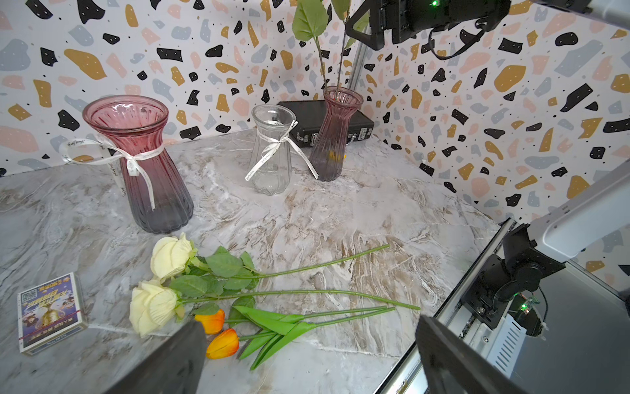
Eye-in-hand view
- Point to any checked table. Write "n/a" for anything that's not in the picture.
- n/a
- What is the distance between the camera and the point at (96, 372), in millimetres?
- 288 millimeters.
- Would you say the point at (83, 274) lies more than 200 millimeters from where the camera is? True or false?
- True.
